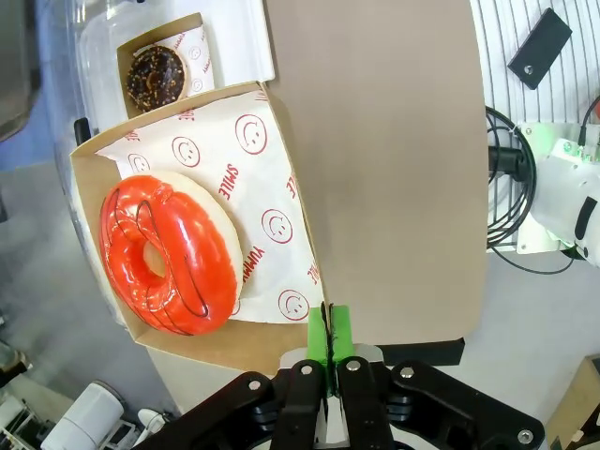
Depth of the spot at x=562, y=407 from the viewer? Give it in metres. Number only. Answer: 1.433
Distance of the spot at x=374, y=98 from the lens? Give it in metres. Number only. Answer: 0.382
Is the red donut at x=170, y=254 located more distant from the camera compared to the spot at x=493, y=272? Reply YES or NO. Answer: NO
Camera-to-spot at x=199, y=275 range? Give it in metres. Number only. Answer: 0.144
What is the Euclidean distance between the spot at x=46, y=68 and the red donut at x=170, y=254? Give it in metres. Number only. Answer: 0.564
